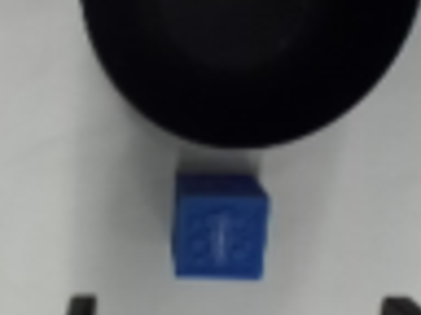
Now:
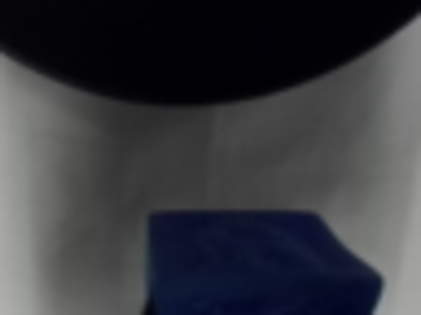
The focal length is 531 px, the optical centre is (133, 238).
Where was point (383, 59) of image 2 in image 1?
[336, 120]
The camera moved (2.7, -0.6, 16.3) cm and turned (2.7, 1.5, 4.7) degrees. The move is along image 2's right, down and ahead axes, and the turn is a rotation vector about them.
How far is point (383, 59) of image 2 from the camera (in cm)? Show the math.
In image 1: (336, 120)
Lens distortion: small
With the camera's turn undone = (336, 120) rotated by (-2.7, -1.5, -4.7) degrees = (309, 132)
Parallax in x = 309 - 383 = -74 px
Pixels from centre = 309 - 133 = 176 px
Depth = (focal length * move right - pixels from centre * move ahead) / parallax = (531 * 2.7 - 176 * 16.3) / (-74) = (1433.7 - 2868.8) / (-74) = -1435.1 / (-74) = 19.4 cm
